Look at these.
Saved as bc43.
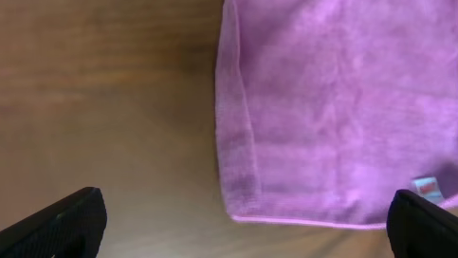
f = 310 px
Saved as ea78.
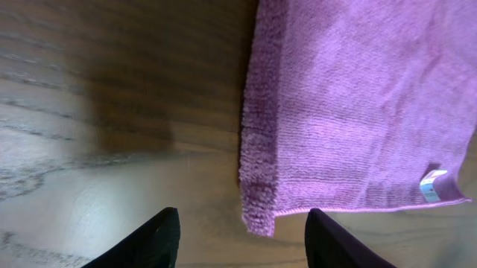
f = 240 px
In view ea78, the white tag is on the right.
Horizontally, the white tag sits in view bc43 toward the right.
